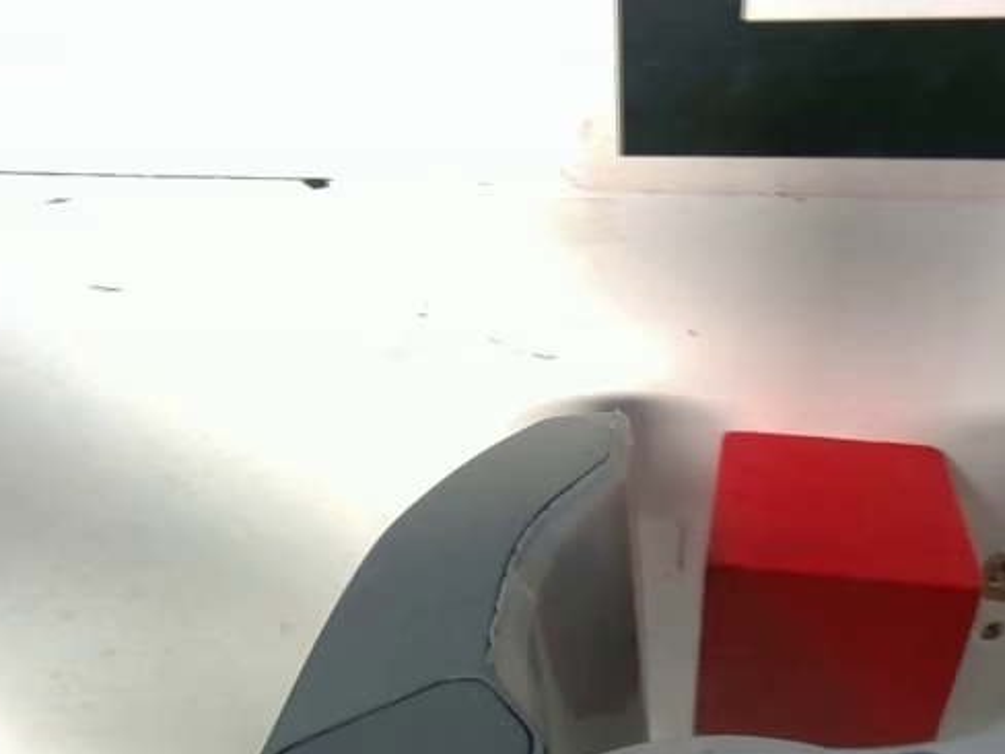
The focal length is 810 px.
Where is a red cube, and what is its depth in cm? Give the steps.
Position in the image: (843, 567)
Edge pixels: (707, 582), (976, 604)
Span in the image = sqrt((976 - 707)**2 + (604 - 582)**2) = 270 px
Real span ~ 3.8 cm
Distance from the camera = focal length * real span / span in the image = 810 * 3.8 / 270 = 11.4 cm
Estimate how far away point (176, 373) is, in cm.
16.1
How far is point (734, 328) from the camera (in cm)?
13.7
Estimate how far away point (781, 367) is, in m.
0.14
